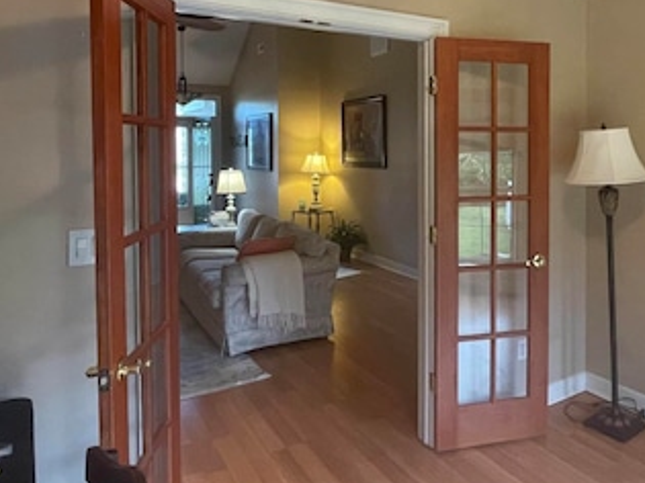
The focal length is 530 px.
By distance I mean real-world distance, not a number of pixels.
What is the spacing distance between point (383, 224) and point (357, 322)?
2.09 m

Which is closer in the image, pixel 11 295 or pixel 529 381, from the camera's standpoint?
pixel 11 295

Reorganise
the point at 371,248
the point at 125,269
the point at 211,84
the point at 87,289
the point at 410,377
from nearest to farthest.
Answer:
the point at 125,269, the point at 87,289, the point at 410,377, the point at 371,248, the point at 211,84

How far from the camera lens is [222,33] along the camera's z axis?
758 centimetres

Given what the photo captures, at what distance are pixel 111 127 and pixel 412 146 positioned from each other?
4819mm

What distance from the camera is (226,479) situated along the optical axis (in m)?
2.70

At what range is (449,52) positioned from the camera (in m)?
2.39

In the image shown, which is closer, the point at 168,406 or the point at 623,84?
the point at 168,406

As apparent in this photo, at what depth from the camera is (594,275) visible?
9.92 ft

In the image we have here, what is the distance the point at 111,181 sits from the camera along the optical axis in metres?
1.44

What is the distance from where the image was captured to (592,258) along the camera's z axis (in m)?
3.02

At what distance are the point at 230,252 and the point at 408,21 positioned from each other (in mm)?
3266

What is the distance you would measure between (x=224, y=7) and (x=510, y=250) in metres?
1.83

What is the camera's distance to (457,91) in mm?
2445

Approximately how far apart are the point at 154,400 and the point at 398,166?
4708 mm

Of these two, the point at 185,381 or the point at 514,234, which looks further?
the point at 185,381

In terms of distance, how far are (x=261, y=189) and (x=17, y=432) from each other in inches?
257

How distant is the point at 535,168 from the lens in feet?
8.44

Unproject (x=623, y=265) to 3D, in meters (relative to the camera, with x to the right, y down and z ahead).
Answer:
(1.75, 0.14, 2.86)

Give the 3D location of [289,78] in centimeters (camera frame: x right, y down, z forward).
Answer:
(-42, -232, 728)

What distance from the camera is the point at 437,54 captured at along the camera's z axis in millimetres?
2398

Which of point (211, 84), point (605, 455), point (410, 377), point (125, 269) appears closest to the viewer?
point (125, 269)

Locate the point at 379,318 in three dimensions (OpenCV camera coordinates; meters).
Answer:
(0.56, 0.65, 4.87)
